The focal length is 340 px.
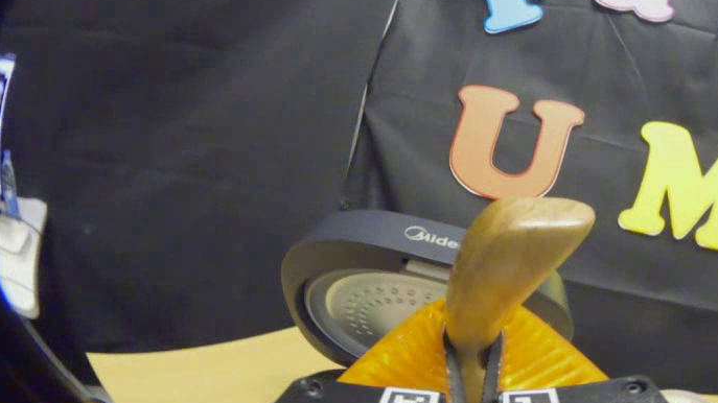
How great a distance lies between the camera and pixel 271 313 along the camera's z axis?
1007 millimetres

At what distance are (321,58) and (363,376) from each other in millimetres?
906

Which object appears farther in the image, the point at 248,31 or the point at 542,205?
the point at 248,31

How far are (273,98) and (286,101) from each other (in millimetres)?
40

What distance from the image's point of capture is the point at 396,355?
10.1 centimetres

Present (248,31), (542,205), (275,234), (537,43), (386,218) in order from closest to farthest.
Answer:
(542,205) → (386,218) → (537,43) → (248,31) → (275,234)

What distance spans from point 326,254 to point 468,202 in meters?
0.66

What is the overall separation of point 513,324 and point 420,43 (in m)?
0.88

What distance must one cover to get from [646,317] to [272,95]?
1.13 metres

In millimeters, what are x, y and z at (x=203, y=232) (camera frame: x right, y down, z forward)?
(-432, 102, 833)

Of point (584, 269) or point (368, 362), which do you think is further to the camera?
point (584, 269)

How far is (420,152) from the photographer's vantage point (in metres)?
0.83

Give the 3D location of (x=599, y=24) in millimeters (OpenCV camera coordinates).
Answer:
(569, -509, 559)

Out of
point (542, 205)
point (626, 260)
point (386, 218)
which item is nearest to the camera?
point (542, 205)

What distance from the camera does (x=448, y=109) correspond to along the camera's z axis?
788mm

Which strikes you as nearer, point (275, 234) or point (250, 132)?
point (250, 132)

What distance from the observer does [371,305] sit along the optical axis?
23.3 cm

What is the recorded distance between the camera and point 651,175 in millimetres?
518

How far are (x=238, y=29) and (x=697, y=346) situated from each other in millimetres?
1477

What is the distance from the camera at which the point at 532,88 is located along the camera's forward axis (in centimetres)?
67.9

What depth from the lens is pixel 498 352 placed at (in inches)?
3.60

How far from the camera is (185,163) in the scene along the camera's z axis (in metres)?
0.77

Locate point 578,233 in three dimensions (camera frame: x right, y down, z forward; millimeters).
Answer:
(52, 10, 68)
